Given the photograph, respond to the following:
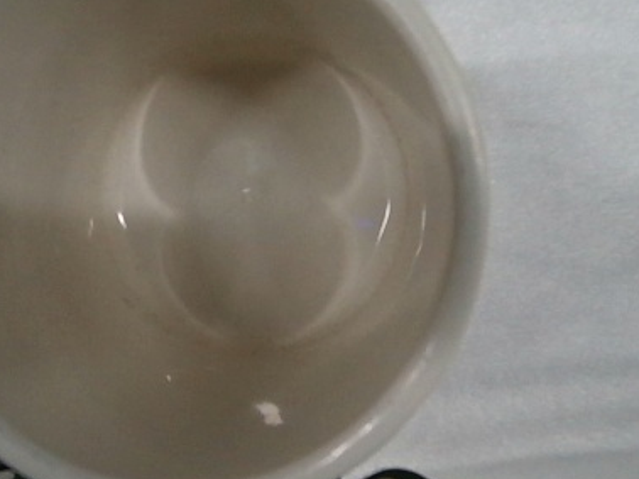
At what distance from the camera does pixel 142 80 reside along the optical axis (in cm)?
15.8

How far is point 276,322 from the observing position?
188 mm

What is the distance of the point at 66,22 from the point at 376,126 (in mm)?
93

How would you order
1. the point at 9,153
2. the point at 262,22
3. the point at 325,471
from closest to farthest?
the point at 325,471 < the point at 9,153 < the point at 262,22

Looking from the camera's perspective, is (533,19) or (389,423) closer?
(389,423)

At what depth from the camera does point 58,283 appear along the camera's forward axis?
0.462ft

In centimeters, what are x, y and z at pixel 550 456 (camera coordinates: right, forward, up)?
(7.8, 23.5, -7.3)

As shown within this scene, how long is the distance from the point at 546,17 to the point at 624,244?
0.081 m

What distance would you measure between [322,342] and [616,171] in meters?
0.121

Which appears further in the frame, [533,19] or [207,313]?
[533,19]

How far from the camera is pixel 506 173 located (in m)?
0.225

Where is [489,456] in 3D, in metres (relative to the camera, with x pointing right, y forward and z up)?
(0.058, 0.234, -0.073)

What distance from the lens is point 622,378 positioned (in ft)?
0.764

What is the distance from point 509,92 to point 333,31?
99mm

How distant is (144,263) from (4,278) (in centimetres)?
6.1

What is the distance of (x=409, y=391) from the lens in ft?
0.311

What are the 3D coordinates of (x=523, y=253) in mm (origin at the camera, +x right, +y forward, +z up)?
(69, 228, -4)

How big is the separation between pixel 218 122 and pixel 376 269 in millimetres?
59

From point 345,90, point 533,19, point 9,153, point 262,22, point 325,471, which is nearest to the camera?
point 325,471

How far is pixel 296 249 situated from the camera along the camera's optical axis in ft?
0.610

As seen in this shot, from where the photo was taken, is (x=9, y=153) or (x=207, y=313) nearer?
(x=9, y=153)

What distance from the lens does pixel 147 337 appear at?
165 millimetres

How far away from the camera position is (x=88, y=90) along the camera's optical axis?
13.7cm
